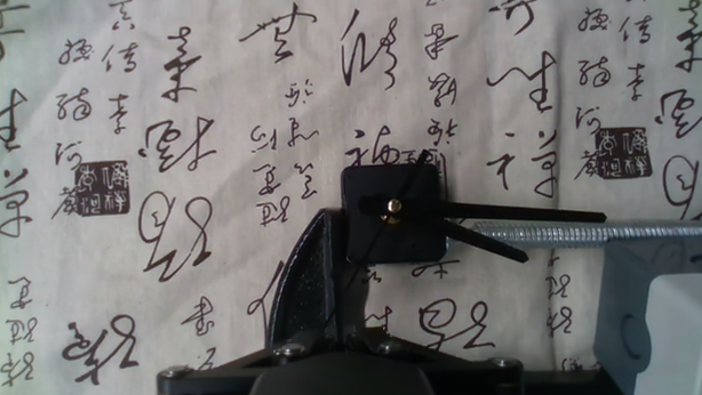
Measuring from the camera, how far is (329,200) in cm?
29.9

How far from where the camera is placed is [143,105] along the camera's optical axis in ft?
0.976

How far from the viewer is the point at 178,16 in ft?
0.985

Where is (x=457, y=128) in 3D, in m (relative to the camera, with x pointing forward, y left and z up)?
(0.303, -0.063, 0.041)

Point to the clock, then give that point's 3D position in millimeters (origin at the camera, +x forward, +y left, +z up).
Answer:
(393,212), at (268, -22, -8)

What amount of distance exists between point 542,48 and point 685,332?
0.170 meters

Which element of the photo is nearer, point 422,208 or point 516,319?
point 422,208

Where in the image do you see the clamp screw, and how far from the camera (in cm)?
(575, 231), 28.5 cm

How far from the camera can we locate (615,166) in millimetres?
304

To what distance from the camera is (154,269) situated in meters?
0.292

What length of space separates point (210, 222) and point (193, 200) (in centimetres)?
1.6

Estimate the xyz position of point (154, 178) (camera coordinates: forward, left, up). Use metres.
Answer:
(0.296, 0.112, 0.011)

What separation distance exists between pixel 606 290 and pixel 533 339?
49mm

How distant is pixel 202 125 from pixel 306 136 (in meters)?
0.061

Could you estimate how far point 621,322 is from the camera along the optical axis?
26.6 cm

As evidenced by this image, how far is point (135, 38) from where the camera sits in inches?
11.77

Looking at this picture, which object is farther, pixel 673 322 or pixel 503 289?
pixel 503 289

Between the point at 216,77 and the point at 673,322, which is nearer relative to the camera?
the point at 673,322

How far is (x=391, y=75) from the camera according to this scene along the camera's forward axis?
305 millimetres
